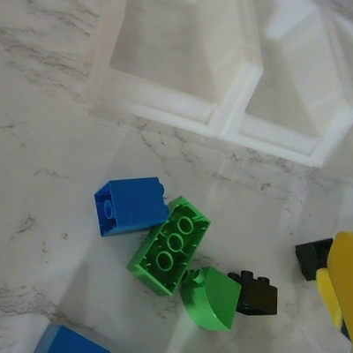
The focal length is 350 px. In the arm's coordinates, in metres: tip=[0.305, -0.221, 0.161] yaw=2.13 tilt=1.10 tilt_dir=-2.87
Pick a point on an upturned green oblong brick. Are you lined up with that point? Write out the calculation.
Upturned green oblong brick: pixel (171, 246)
Spot straight below the gripper: (39, 291)
Offset right in the picture: about 0.087 m
Offset up in the picture: about 0.035 m
Picture right, in the arm's axes = (cos(yaw), sin(yaw)) = (cos(2.13), sin(2.13)) = (-0.531, 0.848)
Picture up, in the arm's axes = (-sin(yaw), cos(yaw)) = (-0.848, -0.531)
Move = offset right * picture right + offset up * picture up = 0.087 * (-0.531, 0.848) + 0.035 * (-0.848, -0.531) = (-0.076, 0.055) m
New position = tip + move = (0.305, -0.221) + (-0.076, 0.055) = (0.229, -0.166) m
Length of the move = sqrt((-0.076)^2 + 0.055^2) = 0.094 m
Lined up (within 0.02 m)? 0.094 >= 0.02, so no
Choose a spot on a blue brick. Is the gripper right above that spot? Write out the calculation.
Blue brick: pixel (129, 205)
Spot straight below the gripper: (39, 291)
Offset right in the picture: about 0.043 m
Offset up in the picture: about 0.053 m
Picture right, in the arm's axes = (cos(yaw), sin(yaw)) = (cos(2.13), sin(2.13)) = (-0.531, 0.848)
Picture up, in the arm's axes = (-sin(yaw), cos(yaw)) = (-0.848, -0.531)
Move = offset right * picture right + offset up * picture up = 0.043 * (-0.531, 0.848) + 0.053 * (-0.848, -0.531) = (-0.068, 0.008) m
New position = tip + move = (0.305, -0.221) + (-0.068, 0.008) = (0.237, -0.213) m
Length of the move = sqrt((-0.068)^2 + 0.008^2) = 0.068 m
Lined up (within 0.02 m)? 0.068 >= 0.02, so no
